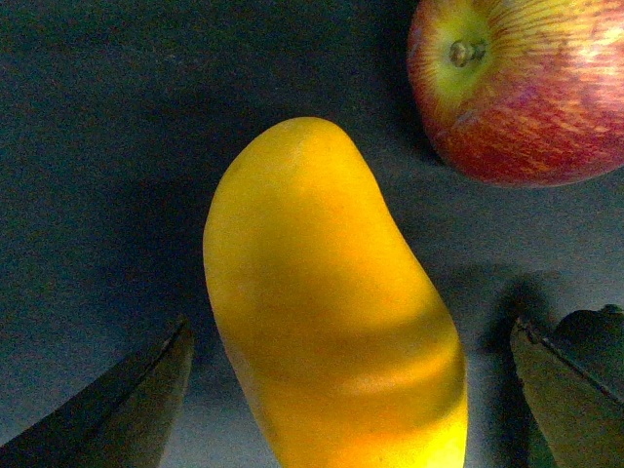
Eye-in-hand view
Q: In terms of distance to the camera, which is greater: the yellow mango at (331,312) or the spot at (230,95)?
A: spot at (230,95)
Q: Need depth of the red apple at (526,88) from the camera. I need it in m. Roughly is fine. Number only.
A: 0.08
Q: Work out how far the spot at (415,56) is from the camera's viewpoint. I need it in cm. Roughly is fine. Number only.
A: 11
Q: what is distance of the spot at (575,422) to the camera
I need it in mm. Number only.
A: 78
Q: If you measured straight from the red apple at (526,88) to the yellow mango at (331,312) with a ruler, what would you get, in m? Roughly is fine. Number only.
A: 0.06
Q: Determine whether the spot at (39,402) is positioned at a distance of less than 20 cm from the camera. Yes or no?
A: yes
